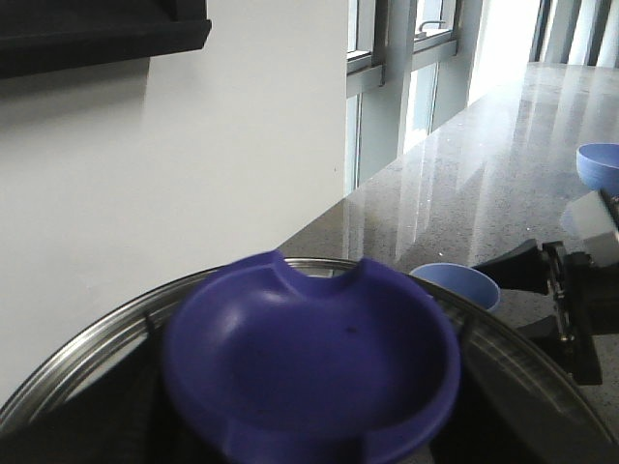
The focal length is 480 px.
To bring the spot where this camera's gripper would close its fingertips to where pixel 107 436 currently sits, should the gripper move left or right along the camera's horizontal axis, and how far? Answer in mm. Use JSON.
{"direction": "left", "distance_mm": 33}

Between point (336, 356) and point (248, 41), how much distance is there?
1.612ft

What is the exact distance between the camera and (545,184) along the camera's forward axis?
906mm

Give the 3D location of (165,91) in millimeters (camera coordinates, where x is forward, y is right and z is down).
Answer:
(460, -138, -117)

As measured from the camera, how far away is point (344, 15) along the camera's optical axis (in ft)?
2.304

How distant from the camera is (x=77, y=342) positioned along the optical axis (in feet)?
0.518

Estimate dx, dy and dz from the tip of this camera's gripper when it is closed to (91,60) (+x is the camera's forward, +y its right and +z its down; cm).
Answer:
(20.9, -14.7, -13.6)

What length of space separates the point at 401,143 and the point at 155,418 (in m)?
1.674

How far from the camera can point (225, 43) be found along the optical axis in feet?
1.678

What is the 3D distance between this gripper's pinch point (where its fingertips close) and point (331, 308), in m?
0.011

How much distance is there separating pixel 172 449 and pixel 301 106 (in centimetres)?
60.6

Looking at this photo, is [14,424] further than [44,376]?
No

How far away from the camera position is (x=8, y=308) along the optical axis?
0.382 meters

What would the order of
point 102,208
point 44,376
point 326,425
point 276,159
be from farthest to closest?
point 276,159, point 102,208, point 44,376, point 326,425

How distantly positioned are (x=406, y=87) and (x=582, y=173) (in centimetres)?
86.8

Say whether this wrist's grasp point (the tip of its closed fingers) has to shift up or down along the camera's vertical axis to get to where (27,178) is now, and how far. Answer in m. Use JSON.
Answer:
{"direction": "up", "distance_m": 0.059}

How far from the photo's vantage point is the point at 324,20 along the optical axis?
0.662 metres

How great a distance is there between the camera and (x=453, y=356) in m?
0.104

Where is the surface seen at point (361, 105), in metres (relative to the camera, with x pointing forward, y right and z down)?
(1.675, 0.180, -0.376)

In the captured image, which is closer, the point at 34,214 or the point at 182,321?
the point at 182,321

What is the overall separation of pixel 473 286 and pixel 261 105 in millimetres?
324

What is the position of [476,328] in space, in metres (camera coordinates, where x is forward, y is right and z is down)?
(0.174, 0.060, 0.042)

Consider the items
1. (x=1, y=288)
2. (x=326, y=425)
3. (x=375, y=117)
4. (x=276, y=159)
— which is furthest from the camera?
(x=375, y=117)

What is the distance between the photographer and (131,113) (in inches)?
17.04

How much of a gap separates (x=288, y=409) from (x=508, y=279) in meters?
0.430

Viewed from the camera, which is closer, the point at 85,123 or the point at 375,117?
the point at 85,123

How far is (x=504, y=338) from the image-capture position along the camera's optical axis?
0.167 m
